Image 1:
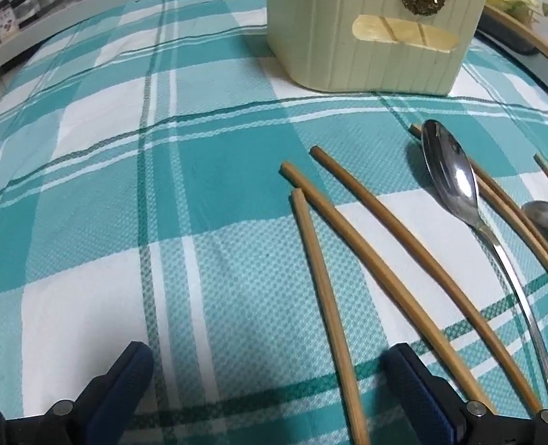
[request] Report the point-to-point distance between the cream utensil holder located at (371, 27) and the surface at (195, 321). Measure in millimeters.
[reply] Just about 205 mm.
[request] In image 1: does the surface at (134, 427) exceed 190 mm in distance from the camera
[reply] No
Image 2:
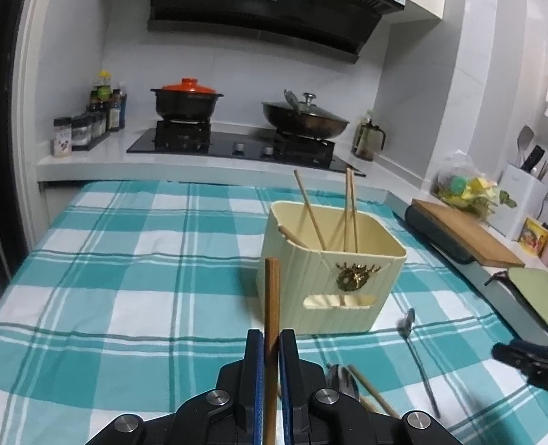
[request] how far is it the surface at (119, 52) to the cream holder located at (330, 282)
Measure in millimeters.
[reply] I get 1240 mm.
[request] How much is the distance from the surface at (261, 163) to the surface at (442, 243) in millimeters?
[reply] 527 mm or so.
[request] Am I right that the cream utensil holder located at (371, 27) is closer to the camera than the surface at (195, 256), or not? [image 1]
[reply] No
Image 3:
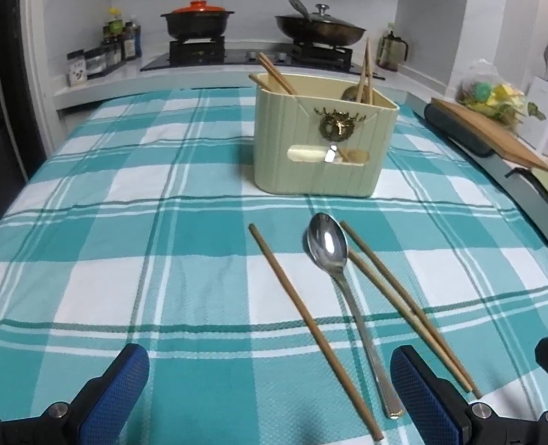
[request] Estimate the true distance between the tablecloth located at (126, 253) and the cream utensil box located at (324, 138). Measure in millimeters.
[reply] ~236 mm
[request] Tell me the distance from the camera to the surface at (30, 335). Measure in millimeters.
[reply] 178 mm or so.
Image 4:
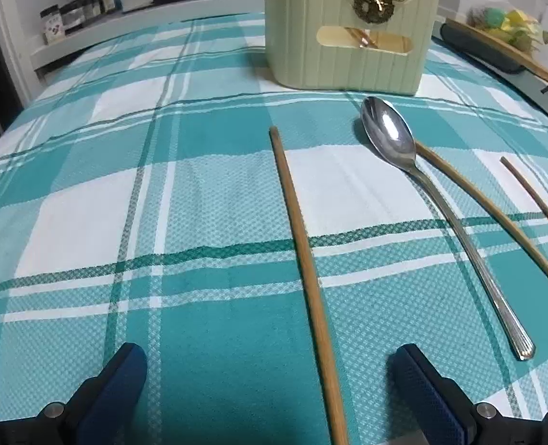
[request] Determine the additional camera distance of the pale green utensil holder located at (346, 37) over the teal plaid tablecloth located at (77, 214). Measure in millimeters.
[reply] The pale green utensil holder located at (346, 37) is farther by 69 mm.
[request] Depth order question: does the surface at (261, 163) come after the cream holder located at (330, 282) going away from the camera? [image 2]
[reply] Yes
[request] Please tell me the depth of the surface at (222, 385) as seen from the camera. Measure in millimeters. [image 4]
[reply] Roughly 96 mm.
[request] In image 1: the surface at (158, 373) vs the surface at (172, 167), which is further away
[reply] Looks like the surface at (172, 167).
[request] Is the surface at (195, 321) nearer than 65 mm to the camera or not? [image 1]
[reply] No
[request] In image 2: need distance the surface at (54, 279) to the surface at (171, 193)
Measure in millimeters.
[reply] Approximately 365 mm.
